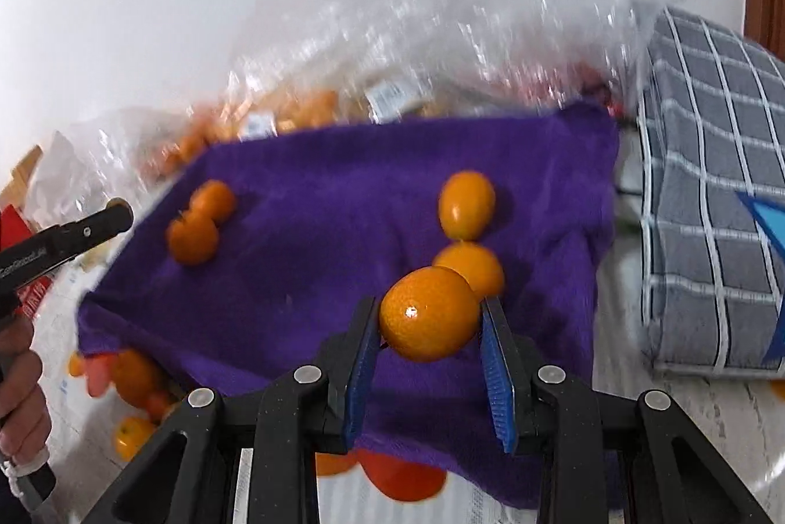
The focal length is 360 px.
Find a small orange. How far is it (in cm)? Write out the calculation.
Location: (469, 199)
Edge pixels: (438, 204), (494, 207)
Apparent span = sqrt((494 - 438)^2 + (207 - 204)^2) = 56 px
True span ≈ 3.2 cm
Depth = focal length * true span / apparent span = 360 * 3.2 / 56 = 20.6 cm
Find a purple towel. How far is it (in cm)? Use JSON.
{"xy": [336, 214], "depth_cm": 24.4}
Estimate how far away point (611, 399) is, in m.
0.070
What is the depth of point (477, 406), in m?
0.125
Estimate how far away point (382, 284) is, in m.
0.192
